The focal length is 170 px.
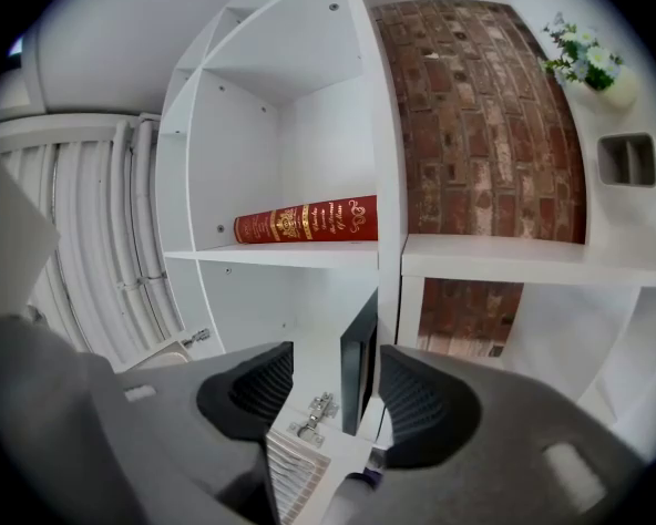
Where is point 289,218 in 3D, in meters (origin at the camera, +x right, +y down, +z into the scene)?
(-0.054, -0.062, 0.231)

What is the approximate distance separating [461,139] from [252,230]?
0.492 meters

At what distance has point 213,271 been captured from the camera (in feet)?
0.968

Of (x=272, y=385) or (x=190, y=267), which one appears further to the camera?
(x=190, y=267)

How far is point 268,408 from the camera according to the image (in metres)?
0.068

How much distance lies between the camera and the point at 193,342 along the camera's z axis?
42.3 cm

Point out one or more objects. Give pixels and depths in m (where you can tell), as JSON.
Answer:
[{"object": "brick wall", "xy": [479, 119]}, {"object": "small flower vase", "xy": [595, 70]}, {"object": "red book", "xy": [305, 223], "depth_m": 0.221}]

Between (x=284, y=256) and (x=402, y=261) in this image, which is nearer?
(x=402, y=261)

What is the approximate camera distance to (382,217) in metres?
0.111

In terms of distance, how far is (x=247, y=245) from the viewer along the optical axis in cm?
26.7

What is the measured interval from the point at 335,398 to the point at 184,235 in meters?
0.636

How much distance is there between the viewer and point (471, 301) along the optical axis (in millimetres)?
339

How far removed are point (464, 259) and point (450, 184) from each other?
33.8cm

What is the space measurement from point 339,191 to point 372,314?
31.5 cm

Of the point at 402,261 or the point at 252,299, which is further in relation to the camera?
the point at 252,299

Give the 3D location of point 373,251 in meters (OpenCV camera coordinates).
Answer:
(0.034, -0.008, 0.121)

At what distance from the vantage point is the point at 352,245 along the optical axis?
16.5 centimetres

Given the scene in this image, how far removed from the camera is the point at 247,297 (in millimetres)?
370
